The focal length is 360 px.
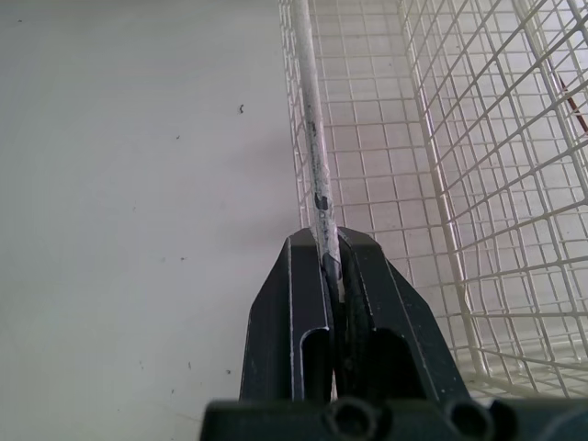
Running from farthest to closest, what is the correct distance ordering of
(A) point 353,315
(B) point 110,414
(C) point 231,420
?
(B) point 110,414 → (A) point 353,315 → (C) point 231,420

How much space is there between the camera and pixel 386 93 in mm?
195

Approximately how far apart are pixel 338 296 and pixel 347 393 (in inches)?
0.70

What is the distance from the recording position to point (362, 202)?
181 millimetres

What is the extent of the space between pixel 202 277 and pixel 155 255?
0.079 ft

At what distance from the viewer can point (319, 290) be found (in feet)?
0.22

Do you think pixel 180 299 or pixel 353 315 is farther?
pixel 180 299

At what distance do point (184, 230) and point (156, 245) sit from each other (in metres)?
0.01

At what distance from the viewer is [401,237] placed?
173 mm

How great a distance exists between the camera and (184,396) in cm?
14.7

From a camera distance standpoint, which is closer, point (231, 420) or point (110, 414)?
point (231, 420)

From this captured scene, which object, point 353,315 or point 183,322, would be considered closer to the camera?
point 353,315

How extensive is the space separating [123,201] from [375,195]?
0.12 metres

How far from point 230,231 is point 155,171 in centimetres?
4.8

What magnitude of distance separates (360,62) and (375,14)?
35 mm

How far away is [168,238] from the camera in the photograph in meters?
0.17

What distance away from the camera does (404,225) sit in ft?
0.57

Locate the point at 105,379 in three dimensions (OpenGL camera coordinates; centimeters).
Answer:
(-7.9, -6.9, -14.9)

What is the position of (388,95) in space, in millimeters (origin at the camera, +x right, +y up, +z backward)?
(52, 67, -194)

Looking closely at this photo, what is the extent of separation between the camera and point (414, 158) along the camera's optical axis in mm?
180

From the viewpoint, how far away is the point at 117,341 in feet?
0.50

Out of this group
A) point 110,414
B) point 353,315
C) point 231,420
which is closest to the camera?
point 231,420

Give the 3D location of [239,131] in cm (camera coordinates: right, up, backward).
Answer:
(-2.7, 4.4, -18.3)
